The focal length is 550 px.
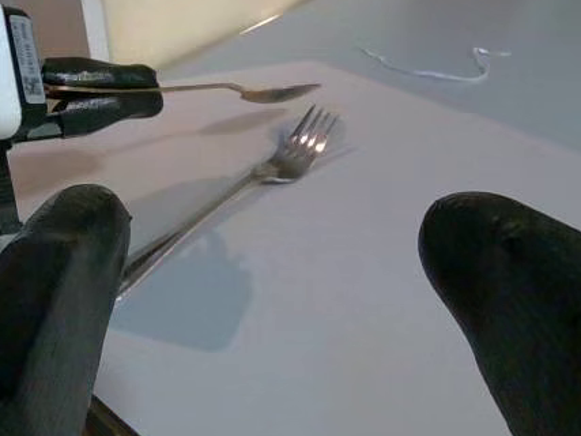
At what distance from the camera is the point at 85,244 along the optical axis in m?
0.081

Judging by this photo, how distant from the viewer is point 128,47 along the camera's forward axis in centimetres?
39.8

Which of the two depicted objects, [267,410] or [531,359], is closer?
[531,359]

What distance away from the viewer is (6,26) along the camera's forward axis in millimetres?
156

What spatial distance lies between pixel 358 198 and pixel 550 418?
238 mm

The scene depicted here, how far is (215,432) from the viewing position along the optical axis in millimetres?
204

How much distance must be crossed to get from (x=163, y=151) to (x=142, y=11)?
130 mm

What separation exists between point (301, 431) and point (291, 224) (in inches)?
4.43

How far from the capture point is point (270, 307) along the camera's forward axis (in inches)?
9.83

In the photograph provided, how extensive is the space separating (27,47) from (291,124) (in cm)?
21.6

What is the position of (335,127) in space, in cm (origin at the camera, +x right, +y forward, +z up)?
(2.9, 36.5, 6.0)

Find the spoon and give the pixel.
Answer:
(240, 91)

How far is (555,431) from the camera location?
0.247 ft

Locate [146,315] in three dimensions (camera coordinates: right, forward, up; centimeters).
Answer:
(-6.4, 24.2, -4.3)

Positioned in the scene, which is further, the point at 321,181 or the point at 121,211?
the point at 321,181

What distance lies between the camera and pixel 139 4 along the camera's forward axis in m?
0.389

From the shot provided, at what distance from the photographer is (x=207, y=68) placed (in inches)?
16.78

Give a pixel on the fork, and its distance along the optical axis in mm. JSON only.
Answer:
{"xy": [268, 172], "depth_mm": 321}

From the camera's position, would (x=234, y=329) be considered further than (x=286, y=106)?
No
